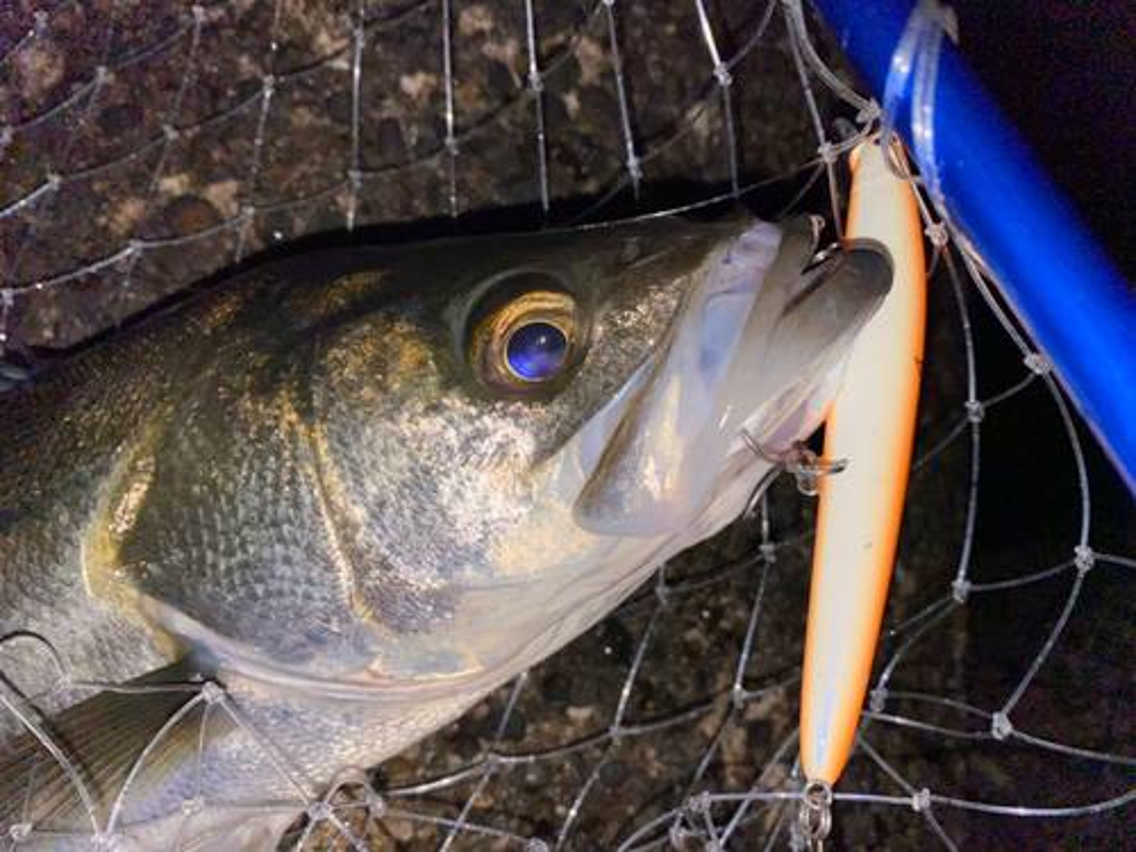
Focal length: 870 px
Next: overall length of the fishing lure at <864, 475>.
Somewhere around 12.6 cm.
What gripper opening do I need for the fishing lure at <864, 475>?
1.7 cm
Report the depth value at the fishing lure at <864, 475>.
The camera is 17.0 cm from the fishing lure at <864, 475>.
